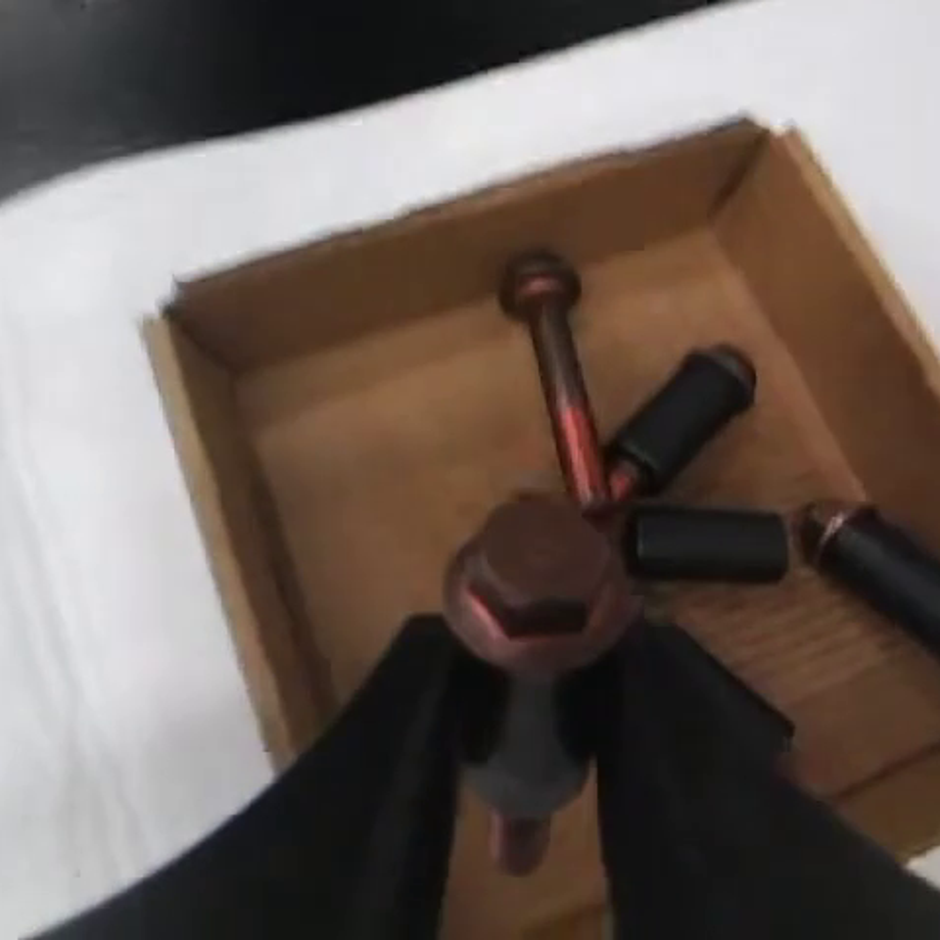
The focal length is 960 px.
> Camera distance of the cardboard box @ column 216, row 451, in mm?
210 mm
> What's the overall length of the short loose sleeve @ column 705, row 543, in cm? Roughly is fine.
4 cm
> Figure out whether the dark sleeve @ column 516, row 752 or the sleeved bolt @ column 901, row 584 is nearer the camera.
The dark sleeve
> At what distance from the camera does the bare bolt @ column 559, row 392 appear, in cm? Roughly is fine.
23 cm
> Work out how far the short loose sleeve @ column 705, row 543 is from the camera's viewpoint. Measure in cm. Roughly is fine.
22 cm
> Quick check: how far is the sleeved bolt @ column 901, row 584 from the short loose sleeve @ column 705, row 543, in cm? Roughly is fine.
4 cm
